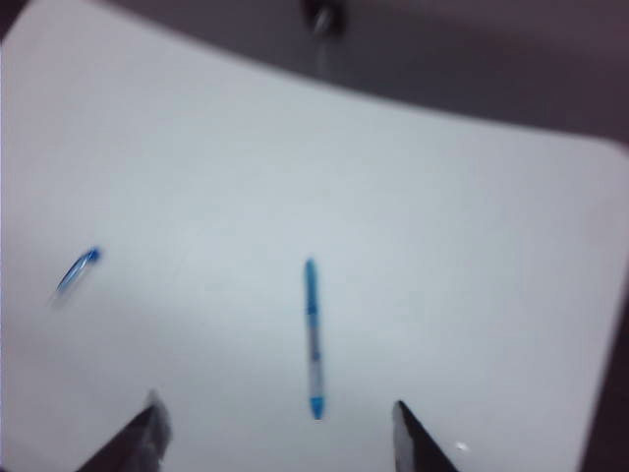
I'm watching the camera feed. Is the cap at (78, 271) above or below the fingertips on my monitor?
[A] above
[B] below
[A] above

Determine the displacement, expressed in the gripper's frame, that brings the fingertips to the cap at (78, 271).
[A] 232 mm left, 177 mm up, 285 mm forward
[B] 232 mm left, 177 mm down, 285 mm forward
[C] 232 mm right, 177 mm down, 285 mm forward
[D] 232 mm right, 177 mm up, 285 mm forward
[B] 232 mm left, 177 mm down, 285 mm forward

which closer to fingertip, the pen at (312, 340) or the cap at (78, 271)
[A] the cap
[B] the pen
[B] the pen

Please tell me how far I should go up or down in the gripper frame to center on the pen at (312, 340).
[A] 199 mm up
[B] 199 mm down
[B] 199 mm down

